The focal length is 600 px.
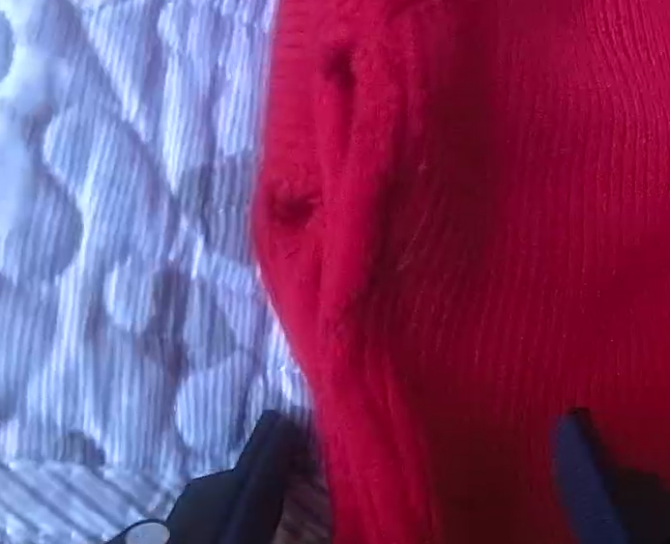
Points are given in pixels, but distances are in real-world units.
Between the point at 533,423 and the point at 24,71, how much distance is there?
0.136 meters

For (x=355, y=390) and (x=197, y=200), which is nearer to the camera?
(x=355, y=390)

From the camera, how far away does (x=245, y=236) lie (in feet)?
0.430

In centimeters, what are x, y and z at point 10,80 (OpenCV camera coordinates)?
(-7.4, -4.2, 11.4)

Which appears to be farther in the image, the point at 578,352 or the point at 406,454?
the point at 578,352

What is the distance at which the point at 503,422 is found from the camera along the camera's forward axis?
0.114 m

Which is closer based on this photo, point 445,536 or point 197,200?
point 445,536

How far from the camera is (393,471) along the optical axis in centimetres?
9.7

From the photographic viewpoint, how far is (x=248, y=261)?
13.0cm

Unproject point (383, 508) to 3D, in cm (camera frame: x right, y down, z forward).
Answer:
(0.7, 4.0, 9.5)

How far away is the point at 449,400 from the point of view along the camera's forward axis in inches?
4.27

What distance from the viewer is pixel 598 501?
0.082 m

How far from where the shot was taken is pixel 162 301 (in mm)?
121

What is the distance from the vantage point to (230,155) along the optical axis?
0.134m

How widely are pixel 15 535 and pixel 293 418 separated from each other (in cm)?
6.5

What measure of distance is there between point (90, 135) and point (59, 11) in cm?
3.4

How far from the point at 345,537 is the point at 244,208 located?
0.240 feet

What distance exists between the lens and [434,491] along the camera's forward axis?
98mm

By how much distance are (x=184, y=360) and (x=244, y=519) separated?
4.2 cm

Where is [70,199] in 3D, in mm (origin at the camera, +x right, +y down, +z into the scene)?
(-56, -15, 116)
